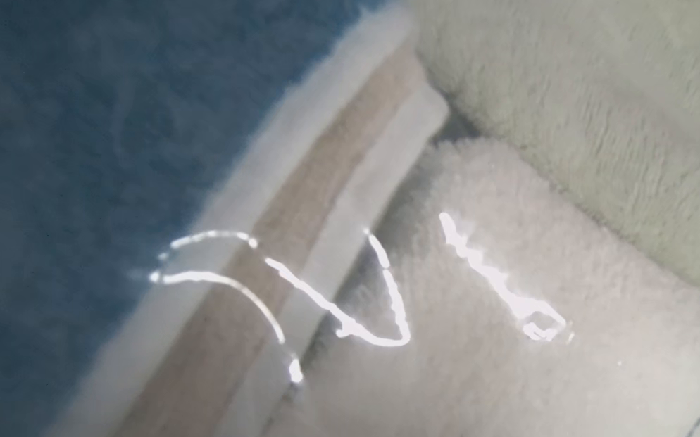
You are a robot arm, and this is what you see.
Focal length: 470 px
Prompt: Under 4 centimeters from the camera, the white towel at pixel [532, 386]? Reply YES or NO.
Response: NO

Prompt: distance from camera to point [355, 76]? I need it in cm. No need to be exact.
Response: 7

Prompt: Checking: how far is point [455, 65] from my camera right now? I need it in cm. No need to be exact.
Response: 10

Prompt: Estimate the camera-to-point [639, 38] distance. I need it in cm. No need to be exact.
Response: 12

